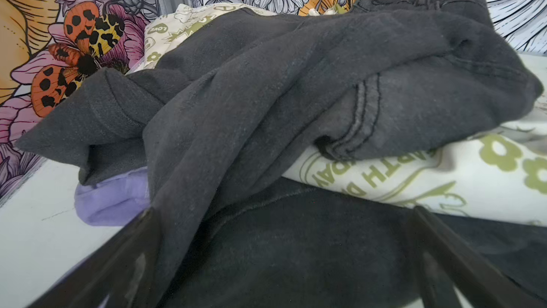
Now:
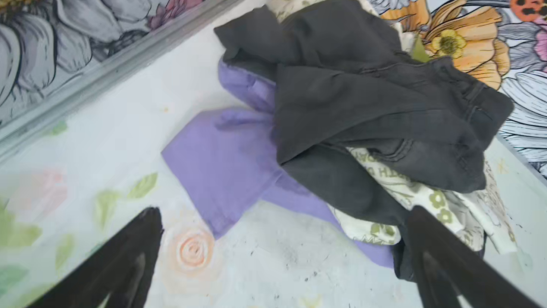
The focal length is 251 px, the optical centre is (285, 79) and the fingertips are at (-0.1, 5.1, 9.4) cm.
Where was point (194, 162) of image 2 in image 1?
out of view
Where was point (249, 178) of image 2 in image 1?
out of view
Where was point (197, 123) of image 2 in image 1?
out of view
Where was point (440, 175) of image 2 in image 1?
[466, 105]
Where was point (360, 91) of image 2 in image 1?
[248, 68]
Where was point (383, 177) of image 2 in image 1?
[379, 185]
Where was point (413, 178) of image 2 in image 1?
[428, 145]
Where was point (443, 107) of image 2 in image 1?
[389, 10]
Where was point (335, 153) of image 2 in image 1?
[280, 207]
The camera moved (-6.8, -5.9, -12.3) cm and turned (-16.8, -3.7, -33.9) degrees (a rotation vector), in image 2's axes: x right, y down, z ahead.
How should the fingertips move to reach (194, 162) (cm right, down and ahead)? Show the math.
Same point in image 1: out of view, so can't triangulate
Depth by eye ≈ 27.1 cm
Right of the camera ≈ -9.8 cm
Down from the camera ≈ 8.4 cm
From the fingertips = (right, down, depth) - fingertips = (-9.8, 8.4, 27.1) - (-0.1, 5.1, 9.4) = (-9.7, 3.3, 17.7) cm
Between the fingers? no
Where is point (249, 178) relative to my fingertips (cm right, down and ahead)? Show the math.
Same point in image 1: out of view, so can't triangulate
Depth by eye ≈ 27.1 cm
Right of the camera ≈ -3.8 cm
Down from the camera ≈ 10.0 cm
From the fingertips = (right, down, depth) - fingertips = (-3.8, 10.0, 27.1) - (-0.1, 5.1, 9.4) = (-3.7, 4.9, 17.7) cm
Between the fingers? no
